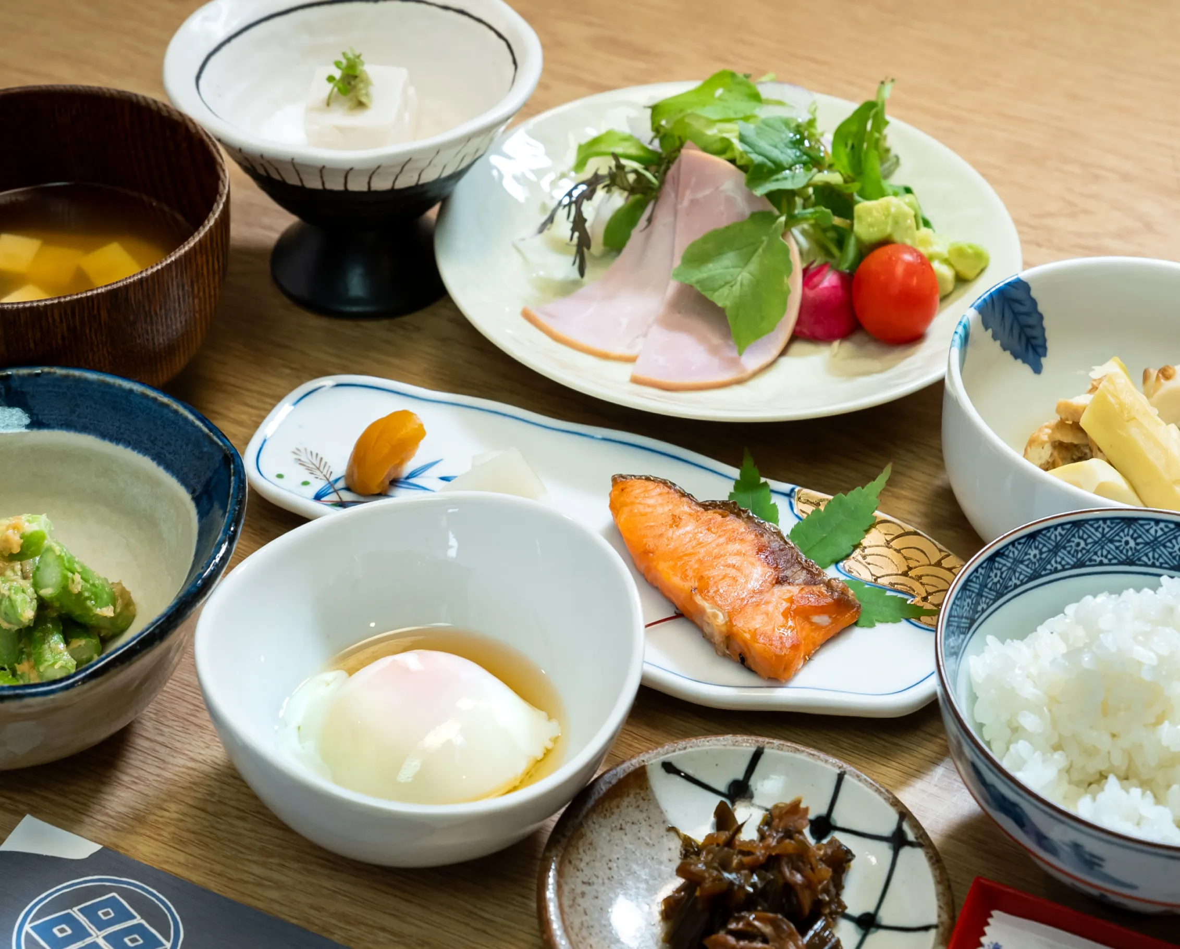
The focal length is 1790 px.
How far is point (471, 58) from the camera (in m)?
0.663
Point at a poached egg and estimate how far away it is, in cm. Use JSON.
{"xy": [416, 730], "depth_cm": 44.9}
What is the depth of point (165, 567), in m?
0.492
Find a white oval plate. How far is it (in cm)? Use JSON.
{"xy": [581, 494], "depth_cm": 54.8}
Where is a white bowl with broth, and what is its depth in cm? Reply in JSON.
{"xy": [462, 610], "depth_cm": 49.1}
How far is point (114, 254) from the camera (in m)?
0.580
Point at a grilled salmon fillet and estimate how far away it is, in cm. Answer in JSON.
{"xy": [730, 574], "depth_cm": 50.0}
